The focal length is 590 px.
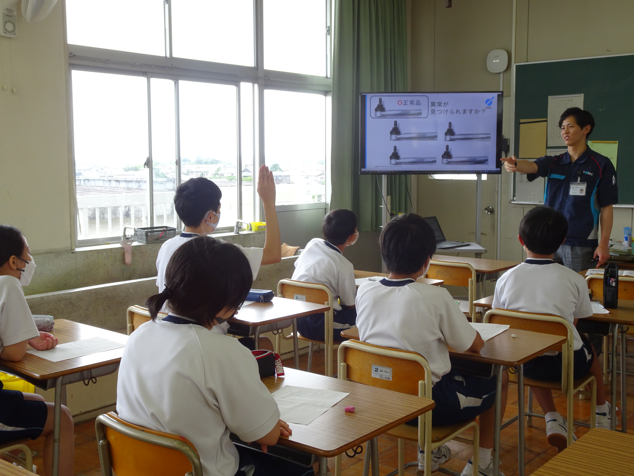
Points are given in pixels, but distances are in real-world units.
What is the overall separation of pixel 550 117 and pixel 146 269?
3810mm

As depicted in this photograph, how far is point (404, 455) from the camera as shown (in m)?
2.38

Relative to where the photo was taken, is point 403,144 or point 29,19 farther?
point 403,144

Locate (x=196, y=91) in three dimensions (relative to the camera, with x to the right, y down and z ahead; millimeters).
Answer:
(-961, -1174, 4707)

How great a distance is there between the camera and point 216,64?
4734 mm

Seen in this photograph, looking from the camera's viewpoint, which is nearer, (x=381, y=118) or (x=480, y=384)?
(x=480, y=384)

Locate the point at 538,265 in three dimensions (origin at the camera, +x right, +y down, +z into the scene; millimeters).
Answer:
(975, 123, 2586)

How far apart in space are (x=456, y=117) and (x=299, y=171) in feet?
5.03

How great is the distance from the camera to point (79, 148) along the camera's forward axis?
4020 mm

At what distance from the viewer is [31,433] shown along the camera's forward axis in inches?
83.8

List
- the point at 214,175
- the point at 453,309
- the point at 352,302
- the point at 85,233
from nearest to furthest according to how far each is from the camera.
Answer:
1. the point at 453,309
2. the point at 352,302
3. the point at 85,233
4. the point at 214,175

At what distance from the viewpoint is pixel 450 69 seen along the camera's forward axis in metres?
6.18

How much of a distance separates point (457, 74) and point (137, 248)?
3.81 metres

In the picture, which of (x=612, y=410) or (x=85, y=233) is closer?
(x=612, y=410)

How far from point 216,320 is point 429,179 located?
5282mm

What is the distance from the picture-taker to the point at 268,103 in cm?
525

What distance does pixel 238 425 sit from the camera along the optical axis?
4.38ft

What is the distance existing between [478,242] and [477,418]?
2.96 metres

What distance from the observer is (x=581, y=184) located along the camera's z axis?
3719 millimetres

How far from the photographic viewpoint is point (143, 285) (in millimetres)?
3748

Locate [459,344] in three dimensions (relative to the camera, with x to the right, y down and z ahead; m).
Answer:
(0.49, 0.36, 2.01)

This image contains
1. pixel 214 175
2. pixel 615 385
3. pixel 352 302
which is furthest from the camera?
pixel 214 175

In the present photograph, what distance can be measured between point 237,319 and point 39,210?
181 cm
